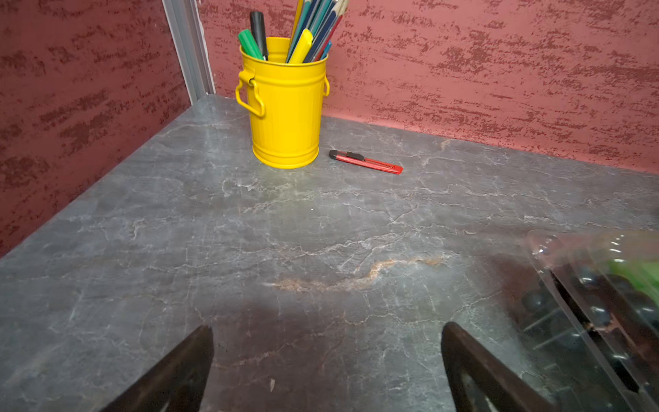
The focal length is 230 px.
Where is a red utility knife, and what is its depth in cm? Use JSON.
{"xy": [366, 162], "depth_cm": 31.7}
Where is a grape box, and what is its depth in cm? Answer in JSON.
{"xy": [598, 303], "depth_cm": 13.8}
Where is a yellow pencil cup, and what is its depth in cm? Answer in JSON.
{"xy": [286, 106], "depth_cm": 24.4}
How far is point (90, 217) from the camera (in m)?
0.220
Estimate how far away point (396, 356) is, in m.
0.169
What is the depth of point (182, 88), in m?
0.397
